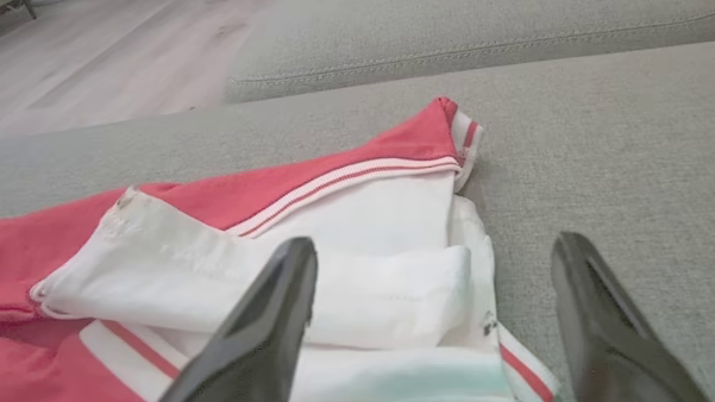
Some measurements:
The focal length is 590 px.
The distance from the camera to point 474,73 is 15.7 inches.
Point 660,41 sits 21.1 inches from the camera.
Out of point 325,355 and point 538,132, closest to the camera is point 325,355.
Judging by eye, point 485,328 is 7.3 inches from the camera.
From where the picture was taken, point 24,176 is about 15.3 inches away.
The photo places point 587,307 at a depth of 3.4 inches.
